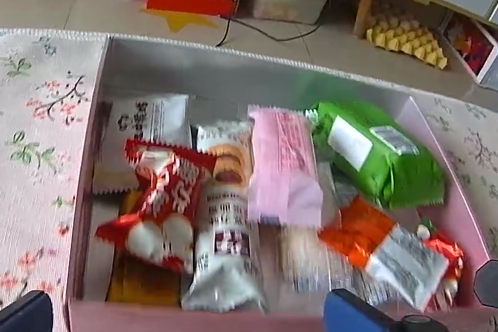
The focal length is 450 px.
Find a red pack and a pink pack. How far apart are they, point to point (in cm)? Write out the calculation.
Red pack: at (156, 233), depth ≈ 21.2 cm
Pink pack: at (283, 186), depth ≈ 23.0 cm
Gap across the image ≈ 6.8 cm
Depth gap = 23.0 − 21.2 = 1.8 cm
Straight-line distance = √(gap across the image² + depth gap²) = √(6.8² + 1.8²) = 7.0 cm
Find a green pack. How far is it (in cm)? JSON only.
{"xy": [388, 164], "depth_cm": 26.0}
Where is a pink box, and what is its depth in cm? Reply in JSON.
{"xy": [92, 320], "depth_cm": 18.3}
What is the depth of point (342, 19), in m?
1.179
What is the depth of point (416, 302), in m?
0.212
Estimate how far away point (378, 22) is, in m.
1.167
